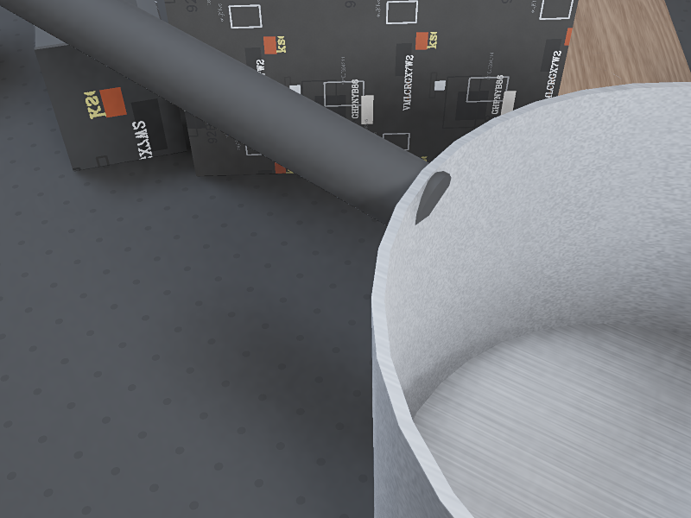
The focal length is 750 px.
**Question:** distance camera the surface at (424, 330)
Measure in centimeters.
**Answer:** Its depth is about 25 cm.

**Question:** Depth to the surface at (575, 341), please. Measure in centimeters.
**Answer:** 31 cm or so.

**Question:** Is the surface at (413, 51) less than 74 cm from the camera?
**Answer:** yes

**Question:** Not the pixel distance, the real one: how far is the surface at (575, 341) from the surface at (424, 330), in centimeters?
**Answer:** Roughly 9 cm.

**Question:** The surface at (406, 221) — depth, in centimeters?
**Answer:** It's 20 cm away.

